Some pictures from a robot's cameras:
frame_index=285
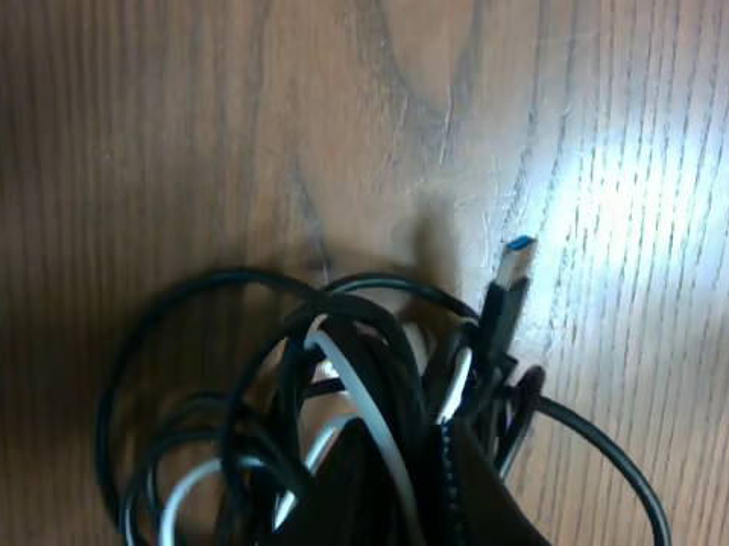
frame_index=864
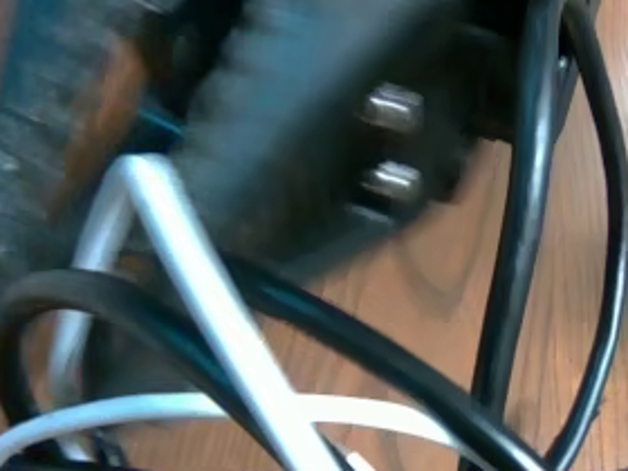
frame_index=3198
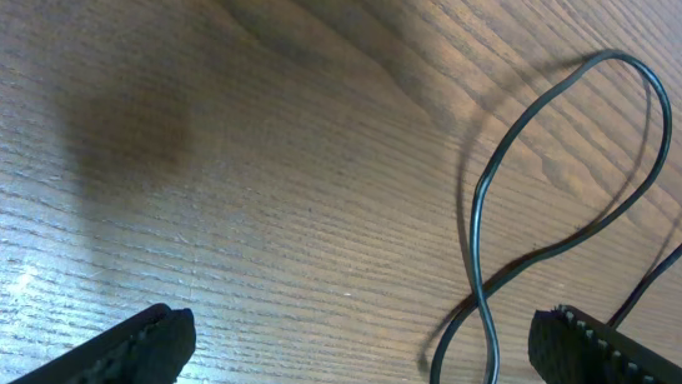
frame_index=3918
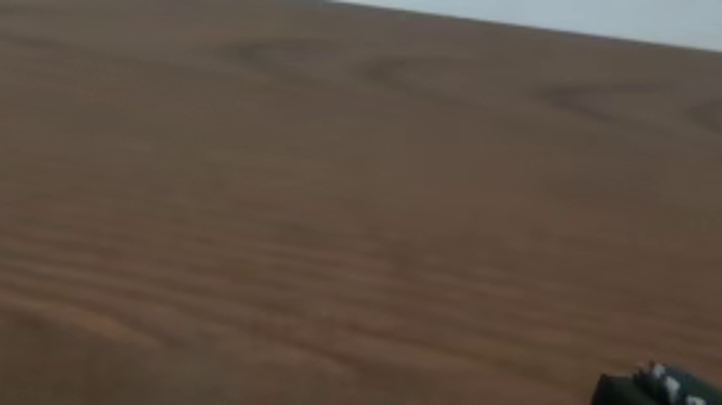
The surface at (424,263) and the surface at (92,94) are 20.7 centimetres apart.
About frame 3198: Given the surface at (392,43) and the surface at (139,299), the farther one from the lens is the surface at (392,43).
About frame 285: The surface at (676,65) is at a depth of 16.2 centimetres.
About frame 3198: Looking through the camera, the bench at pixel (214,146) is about 14.7 centimetres away.
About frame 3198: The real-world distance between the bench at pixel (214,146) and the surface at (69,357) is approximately 8.8 centimetres.
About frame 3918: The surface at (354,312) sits 35.7 centimetres from the camera.
